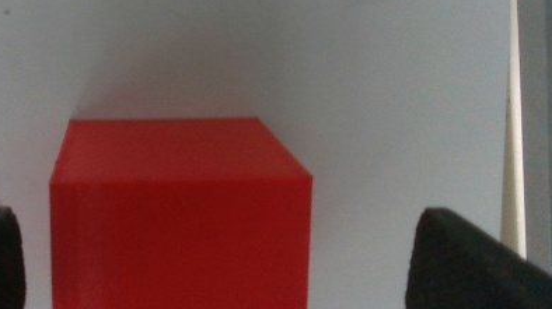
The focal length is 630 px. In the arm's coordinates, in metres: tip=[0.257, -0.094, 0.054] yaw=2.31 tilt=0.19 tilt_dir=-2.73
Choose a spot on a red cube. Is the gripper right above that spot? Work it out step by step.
Red cube: pixel (180, 224)
Going straight down, the gripper lands at: (215, 249)
Offset right in the picture ≈ -0.007 m
Offset up in the picture ≈ 0.005 m
Picture right, in the arm's axes = (cos(yaw), sin(yaw)) = (cos(2.31), sin(2.31)) = (-0.674, 0.739)
Picture up, in the arm's axes = (-sin(yaw), cos(yaw)) = (-0.739, -0.674)
Move = offset right × picture right + offset up × picture up = -0.007 × (-0.674, 0.739) + 0.005 × (-0.739, -0.674) = (0.001, -0.009) m
Target = tip + move = (0.257, -0.094) + (0.001, -0.009) = (0.258, -0.103) m
Distance to move = √(0.001² + (-0.009)²) = 0.009 m
Lined up (within 0.02 m)? 0.009 < 0.02, so yes
